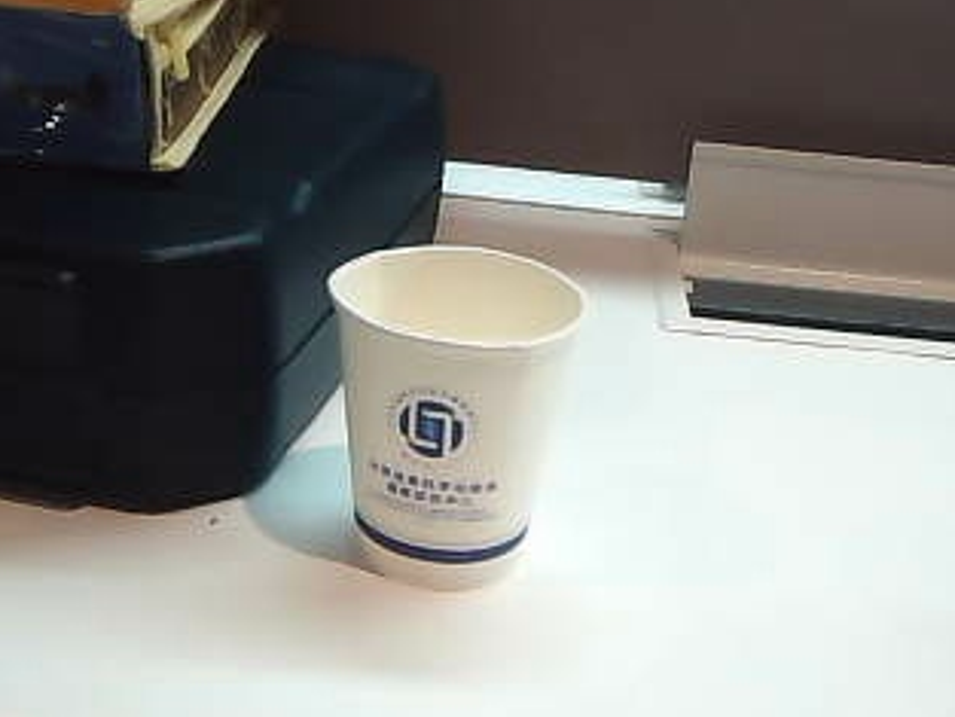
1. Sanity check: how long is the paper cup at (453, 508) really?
10 centimeters
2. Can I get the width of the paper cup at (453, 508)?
6 centimeters
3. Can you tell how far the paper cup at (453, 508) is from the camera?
40 centimeters
